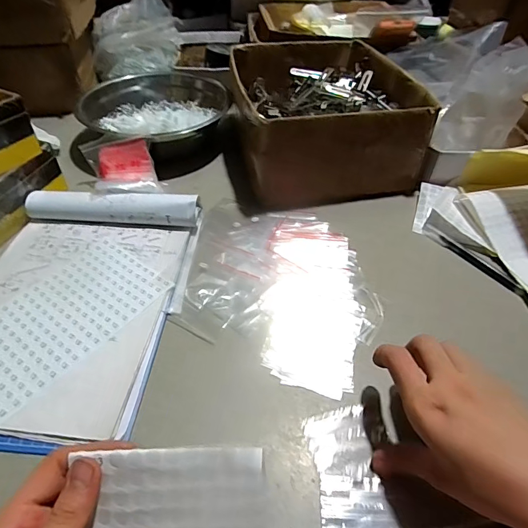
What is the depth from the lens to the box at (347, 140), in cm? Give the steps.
Edge pixels: (237, 106), (440, 106)
True size across the line of sight ≈ 33.0 cm
Size in the image = 440 − 237 = 203 px
Focal length ≈ 390 px
Distance = focal length × true size ÷ size in the image = 390 × 33.0 ÷ 203 = 63.4 cm
